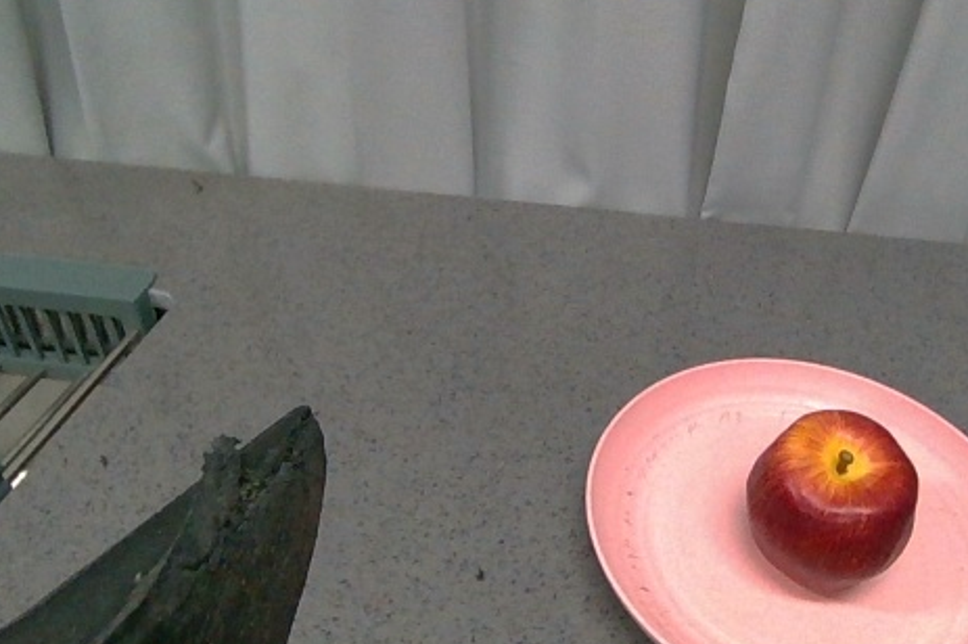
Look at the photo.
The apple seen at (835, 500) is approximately 0.082 meters in width.
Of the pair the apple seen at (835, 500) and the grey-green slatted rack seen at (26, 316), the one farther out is the grey-green slatted rack.
